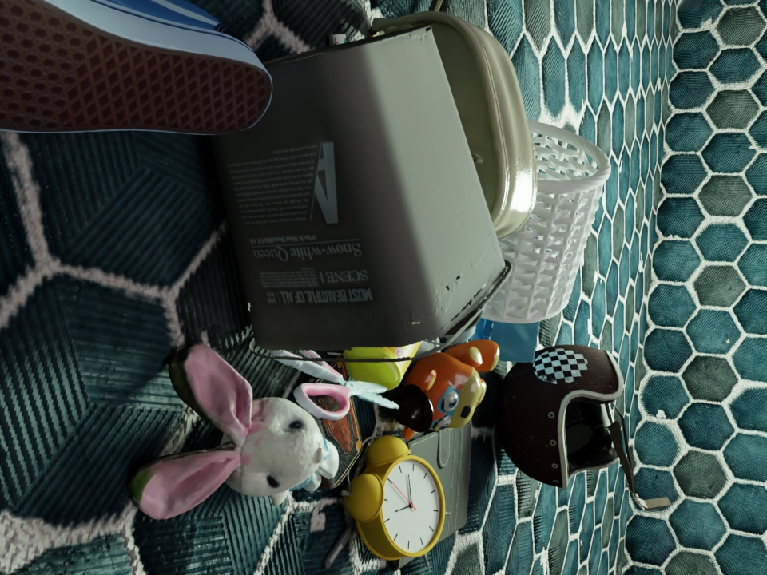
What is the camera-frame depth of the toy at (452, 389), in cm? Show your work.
Opposite edges: (394, 399), (498, 360)
True size across the view ≈ 13.7 cm
Size in the image = √((498 − 394)² + (399 − 360)²) = 111 px
Focal length ≈ 730 px
Distance = focal length × true size / size in the image = 730 × 13.7 / 111 = 90.1 cm
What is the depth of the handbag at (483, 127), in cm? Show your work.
Opposite edges: (379, 18), (513, 232)
True size across the view ≈ 25.2 cm
Size in the image = √((513 − 379)² + (232 − 18)²) = 252 px
Distance = focal length × true size / size in the image = 730 × 25.2 / 252 = 73.0 cm
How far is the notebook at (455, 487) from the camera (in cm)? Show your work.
Opposite edges: (429, 433), (462, 527)
True size across the view ≈ 13.4 cm
Size in the image = √((462 − 429)² + (527 − 433)²) = 100 px
Distance = focal length × true size / size in the image = 730 × 13.4 / 100 = 97.8 cm
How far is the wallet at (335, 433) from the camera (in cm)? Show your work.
Opposite edges: (325, 396), (335, 487)
True size across the view ≈ 9.2 cm
Size in the image = √((335 − 325)² + (487 − 396)²) = 92 px
Distance = focal length × true size / size in the image = 730 × 9.2 / 92 = 73.0 cm
